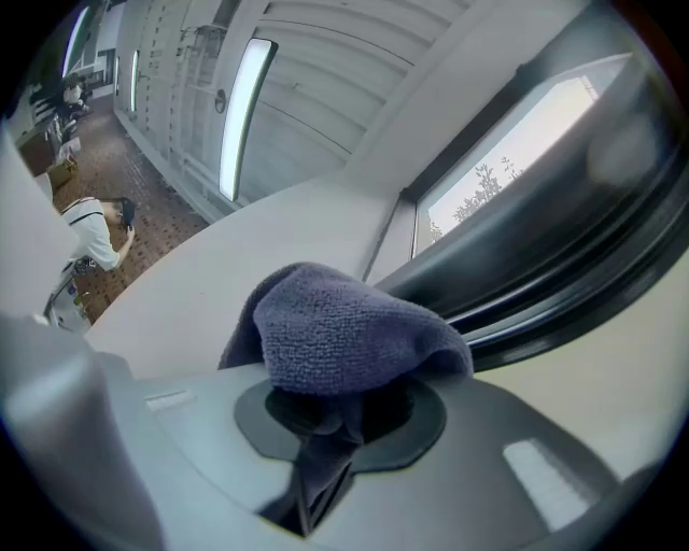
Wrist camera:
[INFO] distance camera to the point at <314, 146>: 1.08 m
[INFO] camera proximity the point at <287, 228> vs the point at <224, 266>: the point at <224, 266>
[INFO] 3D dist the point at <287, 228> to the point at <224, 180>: 1.35 m
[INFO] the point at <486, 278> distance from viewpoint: 0.09 m
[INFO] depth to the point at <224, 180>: 1.08 m
